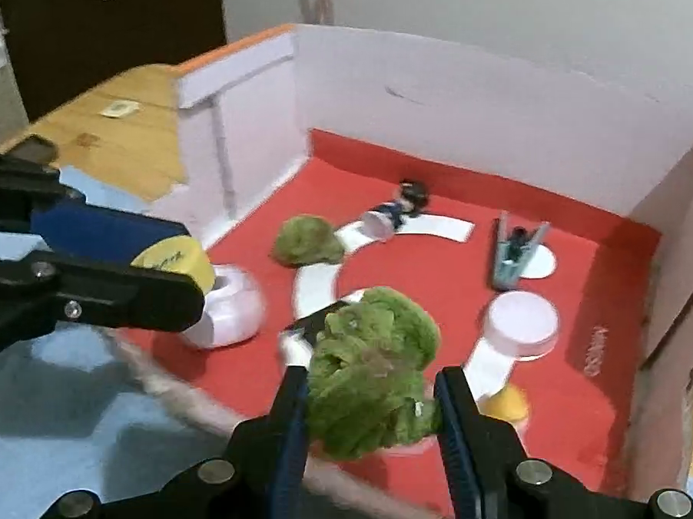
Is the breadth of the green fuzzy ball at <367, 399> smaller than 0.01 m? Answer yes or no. No.
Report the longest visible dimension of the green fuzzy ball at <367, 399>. 0.041 m.
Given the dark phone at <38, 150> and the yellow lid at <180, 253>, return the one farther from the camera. The dark phone.
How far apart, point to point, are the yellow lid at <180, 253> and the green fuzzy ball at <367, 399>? 0.080 m.
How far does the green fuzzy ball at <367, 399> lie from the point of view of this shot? 0.104 m.
